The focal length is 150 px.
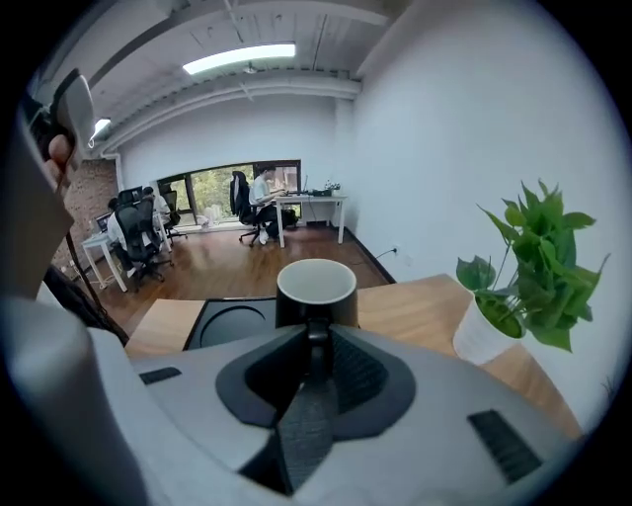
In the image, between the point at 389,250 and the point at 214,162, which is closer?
the point at 389,250

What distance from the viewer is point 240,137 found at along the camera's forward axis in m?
2.42

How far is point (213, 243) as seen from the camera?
247.6 centimetres

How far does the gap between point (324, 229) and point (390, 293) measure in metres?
2.77

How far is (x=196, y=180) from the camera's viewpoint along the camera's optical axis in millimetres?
2764

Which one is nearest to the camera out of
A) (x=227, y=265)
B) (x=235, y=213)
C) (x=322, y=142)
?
(x=227, y=265)

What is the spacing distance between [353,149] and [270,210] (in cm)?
171.1

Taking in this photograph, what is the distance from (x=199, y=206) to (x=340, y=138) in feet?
11.53

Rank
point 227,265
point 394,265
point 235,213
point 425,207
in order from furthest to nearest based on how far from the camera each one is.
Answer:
point 235,213 > point 227,265 > point 394,265 > point 425,207

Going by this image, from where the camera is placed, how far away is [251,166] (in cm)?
278.9

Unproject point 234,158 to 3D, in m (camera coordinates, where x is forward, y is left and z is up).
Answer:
(2.625, 1.725, 1.940)

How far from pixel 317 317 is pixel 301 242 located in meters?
2.42

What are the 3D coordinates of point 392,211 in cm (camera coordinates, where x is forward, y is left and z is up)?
(140.2, -77.4, 39.5)

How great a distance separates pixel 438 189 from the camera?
32.14 inches

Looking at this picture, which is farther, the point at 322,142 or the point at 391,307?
the point at 322,142

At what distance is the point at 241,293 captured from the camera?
1.46 meters

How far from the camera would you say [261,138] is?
249.0 cm

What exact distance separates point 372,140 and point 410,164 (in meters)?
0.84

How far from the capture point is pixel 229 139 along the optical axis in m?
2.41

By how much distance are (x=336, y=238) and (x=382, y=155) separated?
1544 millimetres

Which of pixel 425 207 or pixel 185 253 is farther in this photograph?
pixel 185 253

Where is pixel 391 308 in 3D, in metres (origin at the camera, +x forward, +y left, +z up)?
(0.275, -0.153, -0.119)

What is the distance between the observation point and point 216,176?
2805mm
